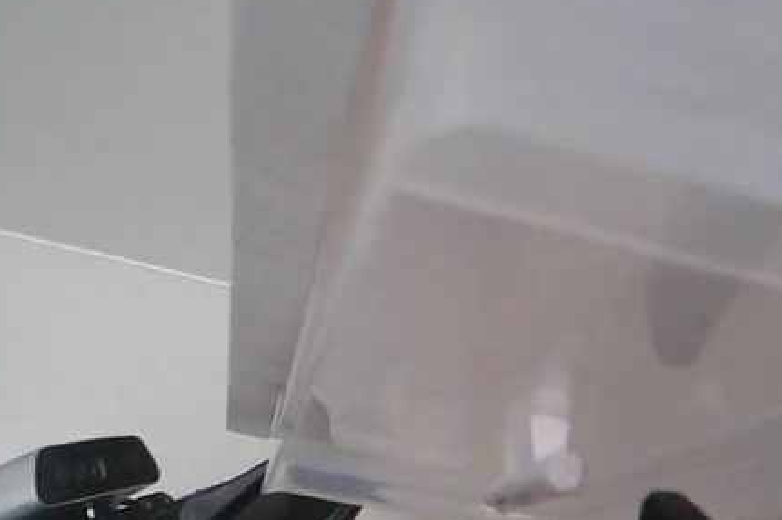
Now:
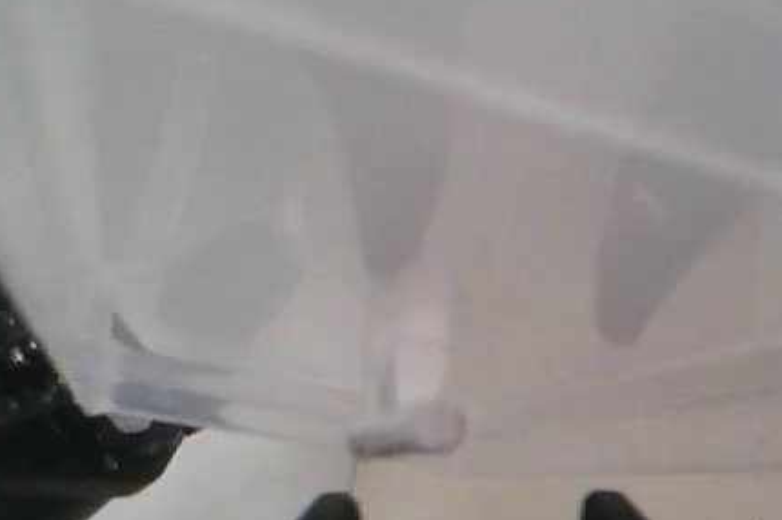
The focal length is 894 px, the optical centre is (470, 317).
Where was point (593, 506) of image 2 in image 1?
on the gripper
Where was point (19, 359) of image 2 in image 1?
out of view
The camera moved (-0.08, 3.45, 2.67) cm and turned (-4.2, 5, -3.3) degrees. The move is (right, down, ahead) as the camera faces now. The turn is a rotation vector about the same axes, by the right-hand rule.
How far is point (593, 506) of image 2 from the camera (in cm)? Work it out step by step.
Same point in image 1: it moves with the camera, so can't triangulate
Estimated depth ≈ 11.2 cm
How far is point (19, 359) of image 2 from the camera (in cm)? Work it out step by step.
Same point in image 1: out of view, so can't triangulate
Estimated depth ≈ 26.7 cm
